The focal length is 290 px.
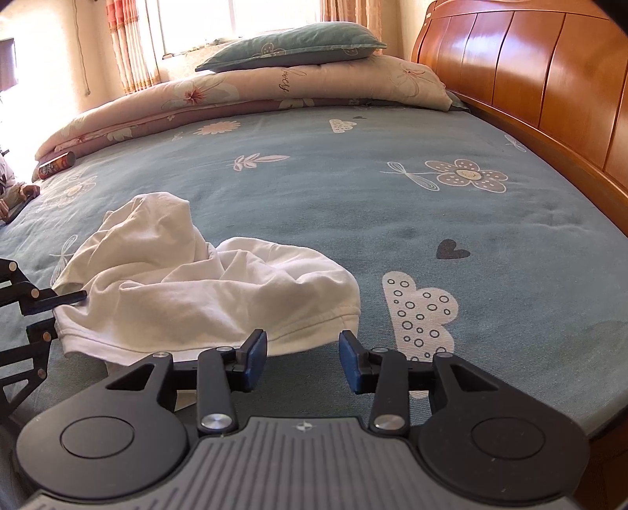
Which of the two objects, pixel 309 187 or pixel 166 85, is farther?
pixel 166 85

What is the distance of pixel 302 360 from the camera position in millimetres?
222

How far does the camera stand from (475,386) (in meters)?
0.072

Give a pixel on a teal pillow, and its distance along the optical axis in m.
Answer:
(291, 47), 0.828 m

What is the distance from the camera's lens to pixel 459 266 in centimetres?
27.7

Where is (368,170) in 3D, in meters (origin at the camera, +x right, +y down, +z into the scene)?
(0.108, -0.169, 0.466)

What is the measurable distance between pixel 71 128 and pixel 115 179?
0.767 metres

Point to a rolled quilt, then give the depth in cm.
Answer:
(236, 102), 88.9 cm

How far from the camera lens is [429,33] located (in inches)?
41.05

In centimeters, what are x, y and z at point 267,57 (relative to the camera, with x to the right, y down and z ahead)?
(-13.4, -77.6, 85.6)

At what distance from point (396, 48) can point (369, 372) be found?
103.56 inches

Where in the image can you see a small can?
[57, 164]

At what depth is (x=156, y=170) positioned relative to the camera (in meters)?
0.590

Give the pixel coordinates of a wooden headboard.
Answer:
(550,86)

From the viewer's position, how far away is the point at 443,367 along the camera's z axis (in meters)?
0.080

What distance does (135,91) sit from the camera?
6.329ft

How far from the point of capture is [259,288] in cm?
17.2

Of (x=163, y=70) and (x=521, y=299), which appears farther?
(x=163, y=70)

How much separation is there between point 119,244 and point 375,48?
985 millimetres

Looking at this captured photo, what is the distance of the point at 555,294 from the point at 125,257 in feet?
1.378

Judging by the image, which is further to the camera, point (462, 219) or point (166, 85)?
point (166, 85)
